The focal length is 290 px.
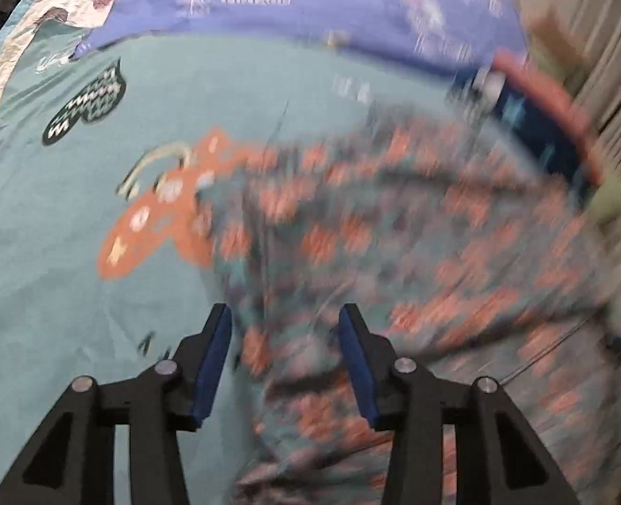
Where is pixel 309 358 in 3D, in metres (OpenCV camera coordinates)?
(0.000, 0.045, 0.119)

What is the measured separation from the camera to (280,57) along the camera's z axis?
0.955 ft

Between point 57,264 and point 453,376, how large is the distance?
288 mm

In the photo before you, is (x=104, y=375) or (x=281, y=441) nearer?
(x=281, y=441)

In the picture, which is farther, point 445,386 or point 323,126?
point 323,126

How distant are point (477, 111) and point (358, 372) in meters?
0.460

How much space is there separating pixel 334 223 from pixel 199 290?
0.274ft

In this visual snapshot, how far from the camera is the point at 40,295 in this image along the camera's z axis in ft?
0.510

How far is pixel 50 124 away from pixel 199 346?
1.389ft

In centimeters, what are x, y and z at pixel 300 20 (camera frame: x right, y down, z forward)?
(-0.9, -48.9, 46.8)

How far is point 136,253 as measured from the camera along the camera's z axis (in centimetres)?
16.6

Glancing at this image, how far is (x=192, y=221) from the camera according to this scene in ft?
0.570

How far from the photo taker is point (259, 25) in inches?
17.42

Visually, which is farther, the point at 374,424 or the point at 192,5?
the point at 192,5

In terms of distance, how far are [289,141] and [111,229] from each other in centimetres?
15.4

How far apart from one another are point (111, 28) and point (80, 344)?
2.228 ft

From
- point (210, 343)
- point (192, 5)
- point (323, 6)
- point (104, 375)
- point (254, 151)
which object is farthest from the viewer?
point (323, 6)

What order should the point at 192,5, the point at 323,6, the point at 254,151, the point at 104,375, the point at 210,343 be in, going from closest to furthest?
1. the point at 210,343
2. the point at 104,375
3. the point at 254,151
4. the point at 192,5
5. the point at 323,6

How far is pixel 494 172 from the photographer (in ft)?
0.794

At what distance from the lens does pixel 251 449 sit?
10.6 cm

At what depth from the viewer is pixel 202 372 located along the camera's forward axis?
0.249ft

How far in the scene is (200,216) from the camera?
174 mm

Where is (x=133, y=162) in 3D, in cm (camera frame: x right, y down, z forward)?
(-16.0, -8.1, 21.9)
